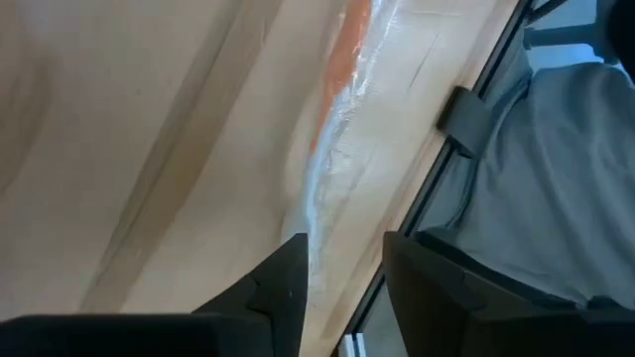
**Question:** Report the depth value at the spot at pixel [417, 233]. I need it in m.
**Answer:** roughly 0.20 m

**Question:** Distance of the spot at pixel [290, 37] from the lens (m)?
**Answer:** roughly 0.10 m

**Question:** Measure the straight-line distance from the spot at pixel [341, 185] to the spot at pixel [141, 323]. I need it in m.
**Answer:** roughly 0.11 m

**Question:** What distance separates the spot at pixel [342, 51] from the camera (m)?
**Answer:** roughly 0.11 m

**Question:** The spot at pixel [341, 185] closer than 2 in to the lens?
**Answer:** nope

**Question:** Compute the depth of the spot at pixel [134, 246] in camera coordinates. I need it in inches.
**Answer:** roughly 4 in

